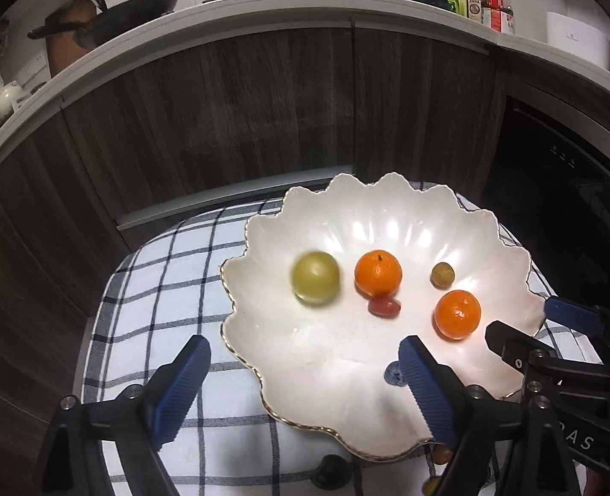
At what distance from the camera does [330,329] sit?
0.231 m

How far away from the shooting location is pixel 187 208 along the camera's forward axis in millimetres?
539

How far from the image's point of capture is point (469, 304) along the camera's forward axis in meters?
0.192

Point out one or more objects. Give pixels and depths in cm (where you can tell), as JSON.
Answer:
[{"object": "checked cloth", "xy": [171, 276], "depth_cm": 29.6}, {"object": "small brown fruit", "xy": [442, 275], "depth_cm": 23.8}, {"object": "blurred green fruit", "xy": [316, 278], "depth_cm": 22.2}, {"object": "blue berry", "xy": [393, 373]}, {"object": "red oblong fruit", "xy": [385, 307], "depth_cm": 22.6}, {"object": "white scalloped plate", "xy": [392, 216], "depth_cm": 29.9}]

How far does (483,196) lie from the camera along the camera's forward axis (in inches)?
24.89

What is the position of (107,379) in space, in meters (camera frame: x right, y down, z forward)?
(-0.212, 0.135, 0.193)

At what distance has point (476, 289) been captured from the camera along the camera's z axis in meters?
0.233

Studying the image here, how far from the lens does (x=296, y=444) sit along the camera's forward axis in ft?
0.528

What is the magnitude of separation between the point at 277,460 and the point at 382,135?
0.588 meters

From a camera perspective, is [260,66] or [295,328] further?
[260,66]

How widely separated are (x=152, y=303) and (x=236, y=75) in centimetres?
39.9

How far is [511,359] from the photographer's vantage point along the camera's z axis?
3.78 inches

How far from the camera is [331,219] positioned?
299 millimetres

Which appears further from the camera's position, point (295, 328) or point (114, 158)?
point (114, 158)

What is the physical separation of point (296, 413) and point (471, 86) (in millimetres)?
709

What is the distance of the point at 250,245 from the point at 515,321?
0.259 meters

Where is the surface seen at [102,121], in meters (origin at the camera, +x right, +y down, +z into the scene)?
(-0.398, -0.262, 0.358)

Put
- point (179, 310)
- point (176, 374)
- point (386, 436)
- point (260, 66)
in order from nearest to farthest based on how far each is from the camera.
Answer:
point (176, 374), point (386, 436), point (179, 310), point (260, 66)
